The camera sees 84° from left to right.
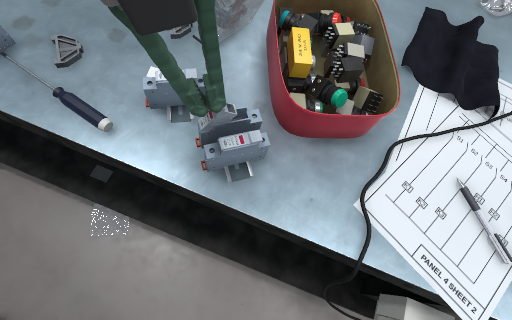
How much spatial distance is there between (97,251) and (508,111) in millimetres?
959

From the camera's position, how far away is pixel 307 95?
0.44m

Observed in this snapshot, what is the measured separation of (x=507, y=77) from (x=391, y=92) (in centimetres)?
29.6

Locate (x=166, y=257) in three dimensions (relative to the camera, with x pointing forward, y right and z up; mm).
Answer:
(790, -247, -269)

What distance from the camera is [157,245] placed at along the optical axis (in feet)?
2.62

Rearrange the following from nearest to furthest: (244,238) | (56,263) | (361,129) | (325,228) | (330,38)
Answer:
(325,228) → (361,129) → (330,38) → (244,238) → (56,263)

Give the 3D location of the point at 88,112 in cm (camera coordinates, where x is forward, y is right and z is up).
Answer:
(36.3, -21.2, 6.0)

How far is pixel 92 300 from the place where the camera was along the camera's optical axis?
0.73 m

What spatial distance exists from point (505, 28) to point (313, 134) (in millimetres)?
497

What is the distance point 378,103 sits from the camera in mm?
412

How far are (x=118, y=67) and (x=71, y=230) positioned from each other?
22.77 inches

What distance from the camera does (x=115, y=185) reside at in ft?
2.31

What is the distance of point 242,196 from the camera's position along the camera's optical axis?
1.212ft

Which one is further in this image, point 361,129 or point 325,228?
point 361,129

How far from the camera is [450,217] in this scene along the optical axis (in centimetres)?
40.0

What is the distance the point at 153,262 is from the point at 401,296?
23.76 inches

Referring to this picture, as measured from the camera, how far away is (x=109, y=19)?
441 millimetres

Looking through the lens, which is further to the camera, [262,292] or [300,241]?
[262,292]

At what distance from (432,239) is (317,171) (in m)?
0.18

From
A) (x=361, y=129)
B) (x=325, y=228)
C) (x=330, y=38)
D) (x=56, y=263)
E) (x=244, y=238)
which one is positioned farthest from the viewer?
(x=56, y=263)

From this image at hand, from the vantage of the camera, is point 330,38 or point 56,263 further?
point 56,263

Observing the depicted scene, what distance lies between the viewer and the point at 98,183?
700 millimetres

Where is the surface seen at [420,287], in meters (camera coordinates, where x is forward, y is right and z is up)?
(0.362, 0.208, -0.161)
